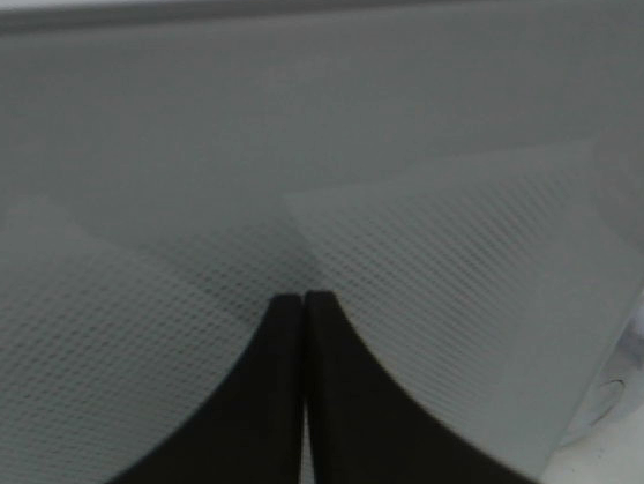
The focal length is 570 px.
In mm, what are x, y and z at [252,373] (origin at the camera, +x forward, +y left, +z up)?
(87, 11, -20)

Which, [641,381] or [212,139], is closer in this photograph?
[212,139]

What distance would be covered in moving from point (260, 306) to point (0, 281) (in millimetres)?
50

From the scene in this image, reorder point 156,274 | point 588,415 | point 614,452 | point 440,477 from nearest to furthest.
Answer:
point 440,477 → point 156,274 → point 588,415 → point 614,452

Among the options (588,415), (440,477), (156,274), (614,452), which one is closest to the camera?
(440,477)

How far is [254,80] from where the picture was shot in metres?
0.10

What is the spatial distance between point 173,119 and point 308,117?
0.02 meters

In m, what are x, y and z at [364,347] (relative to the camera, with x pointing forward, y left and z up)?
(0.095, -0.007, -0.017)

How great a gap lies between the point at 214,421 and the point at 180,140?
47mm

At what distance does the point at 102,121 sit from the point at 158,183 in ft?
0.05

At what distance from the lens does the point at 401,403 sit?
7.9cm

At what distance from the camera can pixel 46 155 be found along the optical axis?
8.9 centimetres

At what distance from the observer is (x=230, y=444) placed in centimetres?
7.0

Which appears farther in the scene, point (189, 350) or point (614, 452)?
point (614, 452)

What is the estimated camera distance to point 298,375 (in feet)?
0.31

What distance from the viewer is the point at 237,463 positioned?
65 mm

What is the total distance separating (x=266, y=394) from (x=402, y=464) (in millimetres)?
24

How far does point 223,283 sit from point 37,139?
4.5 centimetres

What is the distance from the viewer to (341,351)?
0.307 feet

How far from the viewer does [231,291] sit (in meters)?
0.12

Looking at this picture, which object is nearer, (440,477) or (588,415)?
(440,477)

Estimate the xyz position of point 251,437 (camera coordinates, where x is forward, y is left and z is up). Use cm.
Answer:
(7.1, 0.9, -2.4)

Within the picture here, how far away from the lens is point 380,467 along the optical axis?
64mm
